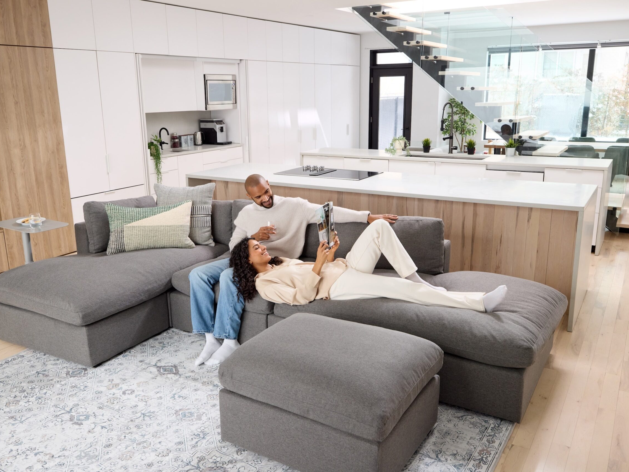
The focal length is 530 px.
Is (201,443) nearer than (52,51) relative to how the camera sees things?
Yes

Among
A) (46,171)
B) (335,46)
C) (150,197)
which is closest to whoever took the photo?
(150,197)

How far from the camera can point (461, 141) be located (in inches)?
255

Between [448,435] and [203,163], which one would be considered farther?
[203,163]

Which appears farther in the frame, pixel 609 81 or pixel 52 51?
pixel 609 81

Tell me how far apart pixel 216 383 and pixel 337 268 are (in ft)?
2.93

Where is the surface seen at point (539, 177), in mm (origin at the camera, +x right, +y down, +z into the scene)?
(2095, -544, 5023)

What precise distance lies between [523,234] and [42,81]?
4.13m

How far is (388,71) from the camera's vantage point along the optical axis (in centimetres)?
949

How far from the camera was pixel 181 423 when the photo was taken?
246 cm

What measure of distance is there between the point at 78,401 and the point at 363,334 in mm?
1492

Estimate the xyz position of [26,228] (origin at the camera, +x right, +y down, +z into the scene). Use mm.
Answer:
(-1944, -49, 3553)

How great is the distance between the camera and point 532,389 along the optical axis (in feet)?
8.51

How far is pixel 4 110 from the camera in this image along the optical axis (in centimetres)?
443

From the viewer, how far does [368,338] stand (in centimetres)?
228

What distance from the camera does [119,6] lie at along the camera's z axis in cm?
520

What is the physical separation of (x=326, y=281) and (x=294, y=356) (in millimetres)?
806

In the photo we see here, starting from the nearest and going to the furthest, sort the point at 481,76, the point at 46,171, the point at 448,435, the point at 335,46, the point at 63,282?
1. the point at 448,435
2. the point at 63,282
3. the point at 46,171
4. the point at 481,76
5. the point at 335,46

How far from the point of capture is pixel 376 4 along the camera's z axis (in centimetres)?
575

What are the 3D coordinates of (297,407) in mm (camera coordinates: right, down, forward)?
(-64, 651, 2024)

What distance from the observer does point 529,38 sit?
5.51m

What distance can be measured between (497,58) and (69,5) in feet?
13.8

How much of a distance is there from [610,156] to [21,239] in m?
5.65
